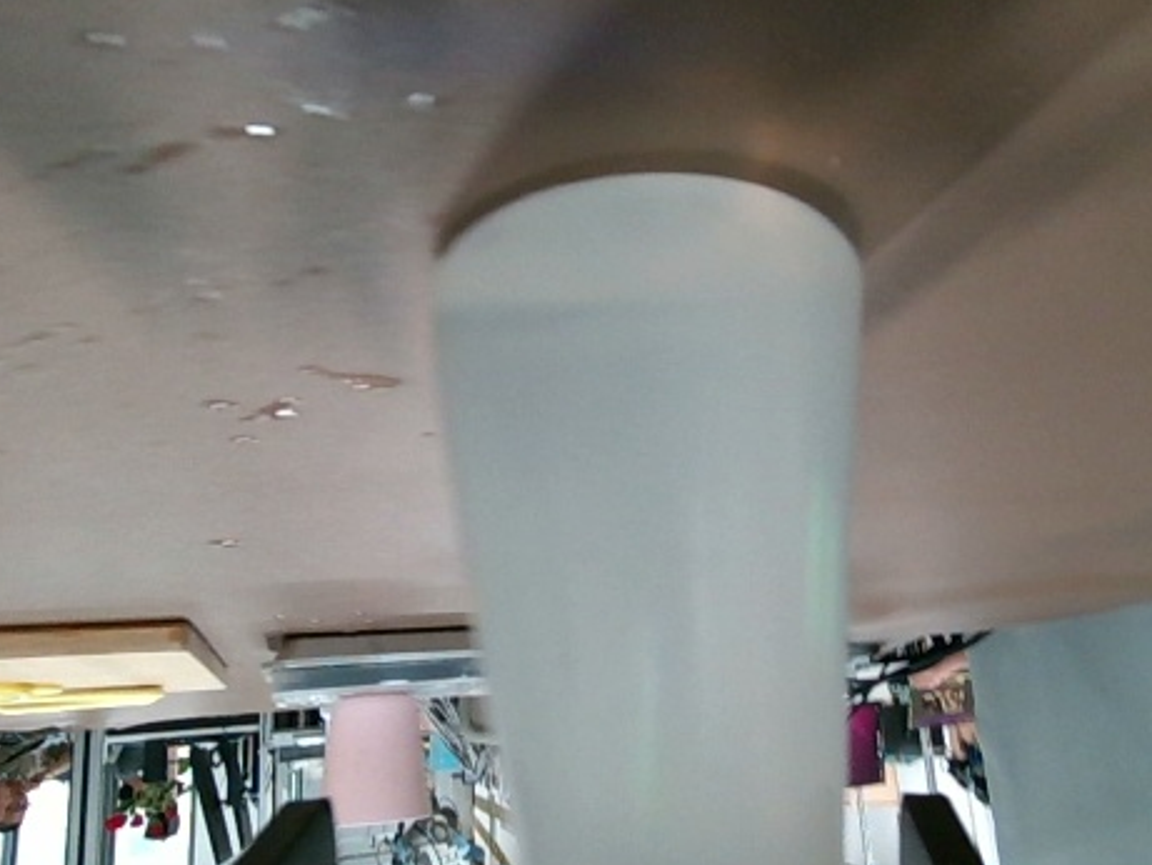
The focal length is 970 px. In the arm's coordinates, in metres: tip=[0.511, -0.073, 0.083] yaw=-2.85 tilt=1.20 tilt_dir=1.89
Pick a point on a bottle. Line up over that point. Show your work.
Bottle: at (640, 606)
Spot straight below the gripper: (595, 329)
Gap right in the image ≈ 0.007 m
Gap up in the image ≈ 0.036 m, ignoring height (the point only appears below the landing spot because of the viewpoint)
Image right, in the arm's axes = (cos(yaw), sin(yaw)) = (cos(-2.85), sin(-2.85)) = (-0.958, -0.287)
Image up, in the arm's axes = (-sin(yaw), cos(yaw)) = (0.287, -0.958)
Move = gap right × image right + gap up × image up = 0.007 × (-0.958, -0.287) + 0.036 × (0.287, -0.958) = (0.004, -0.036) m
Goal = tip + move = (0.511, -0.073) + (0.004, -0.036) = (0.515, -0.109) m
Distance to move = √(0.004² + (-0.036)²) = 0.036 m
Lined up to begin with (within 0.02 m)? 0.036 ≥ 0.02, so no
